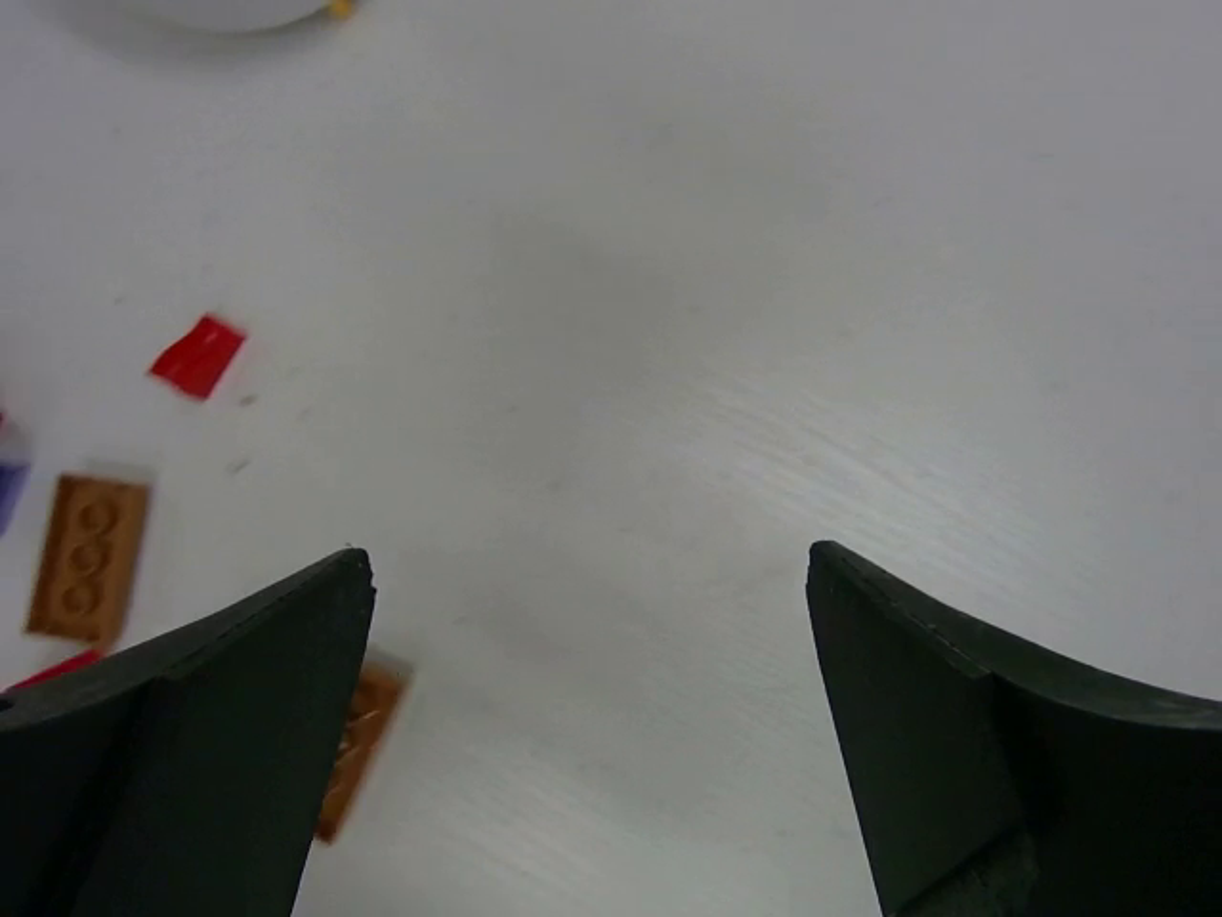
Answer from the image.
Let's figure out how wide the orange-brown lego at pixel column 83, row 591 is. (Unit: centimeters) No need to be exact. 4
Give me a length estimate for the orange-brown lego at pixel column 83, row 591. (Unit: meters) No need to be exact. 0.06
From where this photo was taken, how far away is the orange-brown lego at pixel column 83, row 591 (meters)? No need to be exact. 0.29
